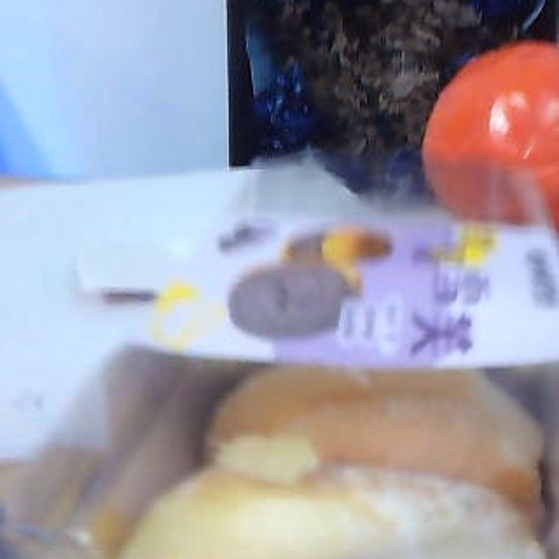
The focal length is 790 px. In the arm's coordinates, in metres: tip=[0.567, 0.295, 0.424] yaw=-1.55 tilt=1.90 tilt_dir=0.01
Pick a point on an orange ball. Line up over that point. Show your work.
Orange ball: pixel (535, 109)
Going straight down, the gripper lands at: (313, 507)
Error right in the image ≈ 0.056 m
Error up in the image ≈ 0.187 m
Image right, in the arm's axes = (cos(yaw), sin(yaw)) = (cos(-1.55), sin(-1.55)) = (0.021, -1.000)
Image up, in the arm's axes = (-sin(yaw), cos(yaw)) = (1.000, 0.021)
Move = error right × image right + error up × image up = 0.056 × (0.021, -1.000) + 0.187 × (1.000, 0.021) = (0.188, -0.052) m
New position = tip + move = (0.567, 0.295) + (0.188, -0.052) = (0.755, 0.243) m
Length of the move = √(0.188² + (-0.052)²) = 0.195 m
Lined up already (within 0.02 m)? 0.195 ≥ 0.02, so no
